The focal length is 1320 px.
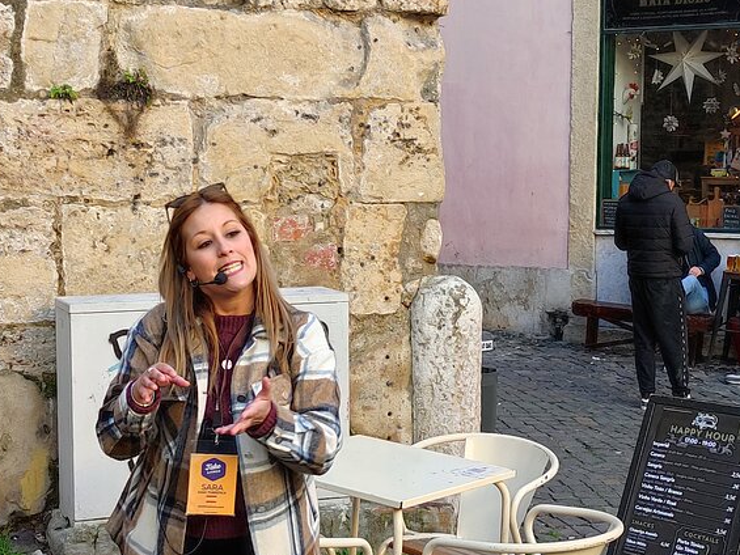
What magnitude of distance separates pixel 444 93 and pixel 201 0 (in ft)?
26.3

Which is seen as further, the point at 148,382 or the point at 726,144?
the point at 726,144

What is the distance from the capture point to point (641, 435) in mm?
4820

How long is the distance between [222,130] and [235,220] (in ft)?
7.67

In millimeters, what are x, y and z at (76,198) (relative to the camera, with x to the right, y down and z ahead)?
(-1112, -300, 5020)

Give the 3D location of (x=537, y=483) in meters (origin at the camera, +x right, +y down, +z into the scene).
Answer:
(0.51, 0.63, 4.01)

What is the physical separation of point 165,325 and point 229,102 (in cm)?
245

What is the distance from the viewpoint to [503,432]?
7.97 meters

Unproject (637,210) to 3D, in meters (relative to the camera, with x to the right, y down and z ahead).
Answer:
(1.83, -0.46, 9.06)

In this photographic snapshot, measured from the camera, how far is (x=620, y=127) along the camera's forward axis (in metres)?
11.9

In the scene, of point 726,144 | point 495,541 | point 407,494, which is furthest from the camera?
point 726,144

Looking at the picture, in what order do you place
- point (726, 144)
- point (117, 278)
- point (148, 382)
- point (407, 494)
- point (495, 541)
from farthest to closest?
1. point (726, 144)
2. point (117, 278)
3. point (495, 541)
4. point (407, 494)
5. point (148, 382)

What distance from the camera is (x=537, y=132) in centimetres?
1223

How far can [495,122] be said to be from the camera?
496 inches

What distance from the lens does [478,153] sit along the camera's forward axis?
41.8 feet

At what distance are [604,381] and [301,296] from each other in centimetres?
527

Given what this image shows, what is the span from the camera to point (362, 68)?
17.7 ft

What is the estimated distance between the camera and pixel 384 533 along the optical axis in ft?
17.4

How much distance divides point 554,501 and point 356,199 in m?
1.92

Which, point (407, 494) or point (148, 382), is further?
point (407, 494)

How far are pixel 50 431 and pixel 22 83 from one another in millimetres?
1320

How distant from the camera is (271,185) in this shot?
5.33 meters

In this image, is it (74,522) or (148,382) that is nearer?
(148,382)
